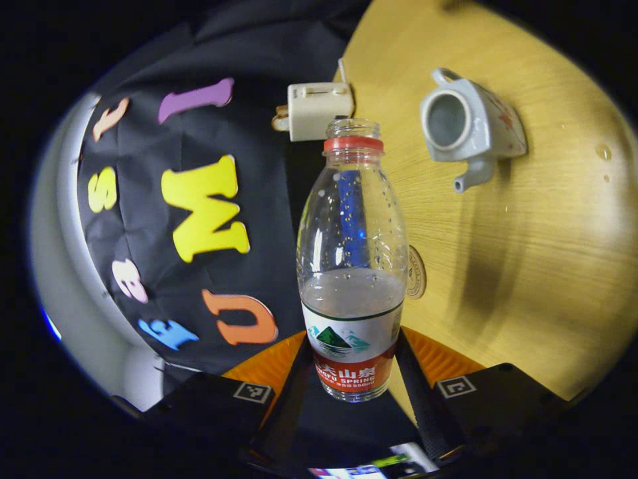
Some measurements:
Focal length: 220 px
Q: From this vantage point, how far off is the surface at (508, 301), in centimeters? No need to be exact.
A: about 13 cm
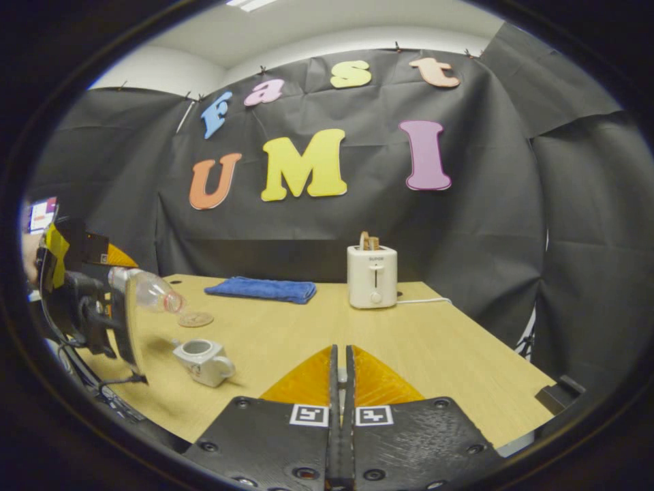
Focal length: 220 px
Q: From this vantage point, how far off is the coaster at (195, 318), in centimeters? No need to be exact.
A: about 43 cm
